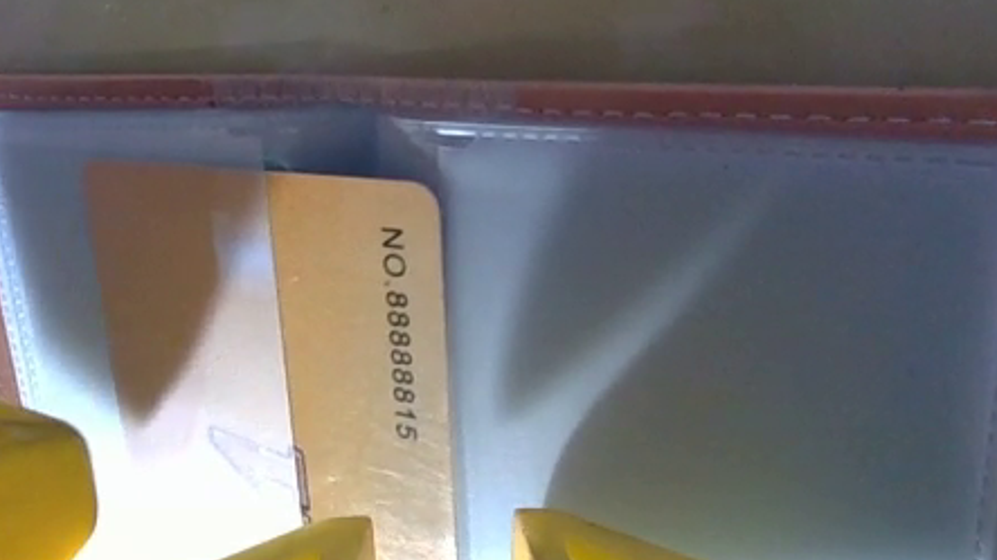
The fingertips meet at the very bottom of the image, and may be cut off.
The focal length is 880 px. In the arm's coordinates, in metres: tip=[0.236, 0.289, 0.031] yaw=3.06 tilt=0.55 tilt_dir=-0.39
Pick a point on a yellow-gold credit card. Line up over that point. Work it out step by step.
Yellow-gold credit card: at (345, 367)
Spot straight below the gripper: (495, 495)
Offset right in the picture ≈ -0.019 m
Offset up in the picture ≈ 0.013 m
Picture right, in the arm's axes = (cos(yaw), sin(yaw)) = (cos(3.06), sin(3.06)) = (-0.997, 0.082)
Picture up, in the arm's axes = (-sin(yaw), cos(yaw)) = (-0.082, -0.997)
Move = offset right × picture right + offset up × picture up = -0.019 × (-0.997, 0.082) + 0.013 × (-0.082, -0.997) = (0.018, -0.015) m
New position = tip + move = (0.236, 0.289) + (0.018, -0.015) = (0.254, 0.274) m
Distance to move = √(0.018² + (-0.015)²) = 0.023 m
Lined up before the move (within 0.02 m)? 0.023 ≥ 0.02, so no
